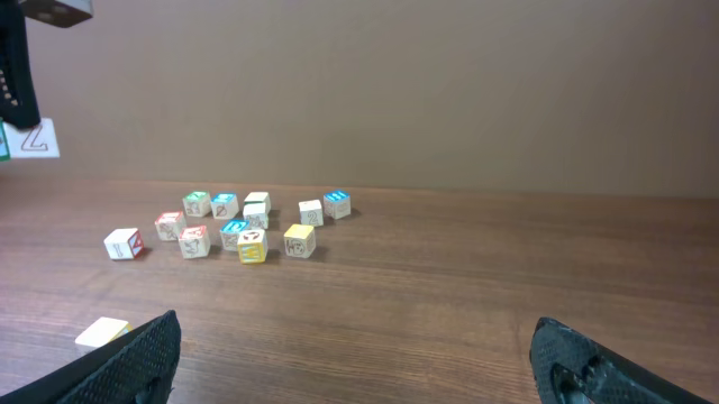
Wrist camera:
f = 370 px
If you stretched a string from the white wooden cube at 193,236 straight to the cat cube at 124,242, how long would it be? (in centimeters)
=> ~9.0 centimeters
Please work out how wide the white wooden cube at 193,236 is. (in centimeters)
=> ~3.6 centimeters
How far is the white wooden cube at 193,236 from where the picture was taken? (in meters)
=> ~0.460 meters
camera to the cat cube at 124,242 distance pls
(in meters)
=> ~0.461 meters
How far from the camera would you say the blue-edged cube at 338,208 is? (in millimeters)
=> ~538 millimeters
